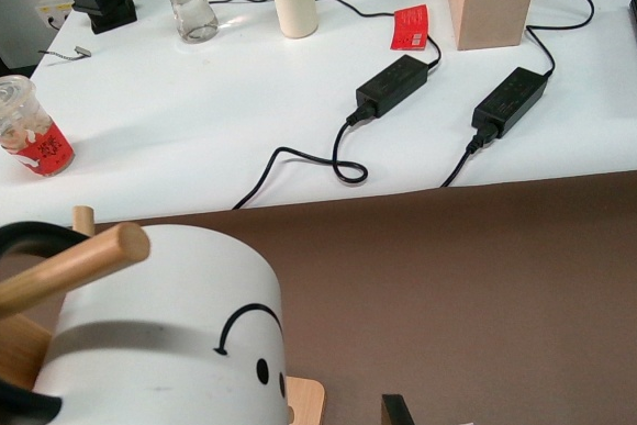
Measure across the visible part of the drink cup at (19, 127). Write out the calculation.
Real size ≈ 8.0 cm
Opposite edges: (4, 149), (38, 101)
Apparent size = √((38 - 4)² + (149 - 101)²) = 59 px
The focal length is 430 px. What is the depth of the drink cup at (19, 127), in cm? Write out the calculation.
Distance from the camera = focal length · real size / apparent size = 430 · 8.0 / 59 = 58.3 cm
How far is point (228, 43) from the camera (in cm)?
77.0
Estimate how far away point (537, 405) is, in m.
0.369
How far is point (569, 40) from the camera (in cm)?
64.3
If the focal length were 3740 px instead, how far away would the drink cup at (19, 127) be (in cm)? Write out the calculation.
Distance from the camera = focal length · real size / apparent size = 3740 · 8.0 / 59 = 507.1 cm
